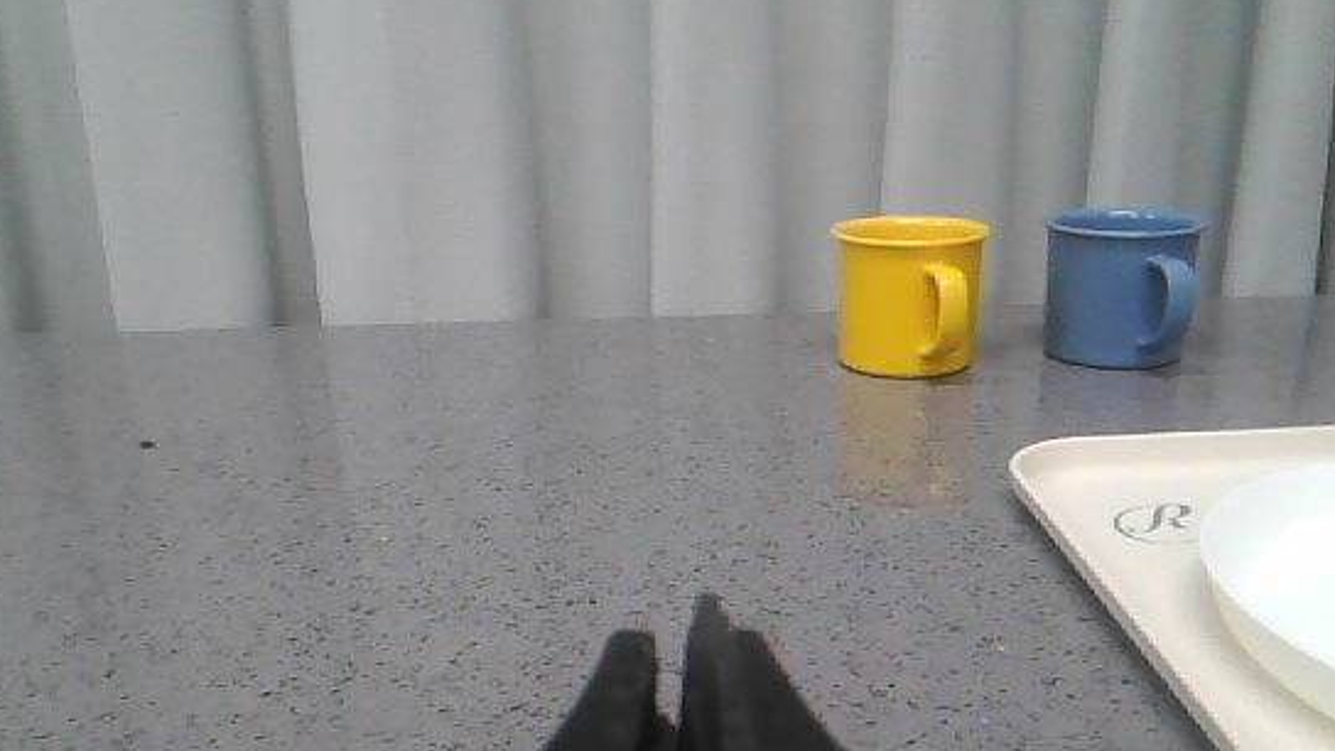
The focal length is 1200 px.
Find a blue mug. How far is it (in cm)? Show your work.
Position in the image: (1122, 263)
Edges: (1049, 285), (1196, 290)
Span in pixels = sqrt((1196 - 1049)^2 + (290 - 285)^2) = 147 px
Physical span ≈ 7.0 cm
Depth = focal length * physical span / span in pixels = 1200 * 7.0 / 147 = 57.1 cm
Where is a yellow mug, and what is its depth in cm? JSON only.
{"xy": [911, 268], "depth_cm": 55.1}
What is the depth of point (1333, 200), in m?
0.72
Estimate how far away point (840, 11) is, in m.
0.69
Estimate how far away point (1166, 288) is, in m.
0.55
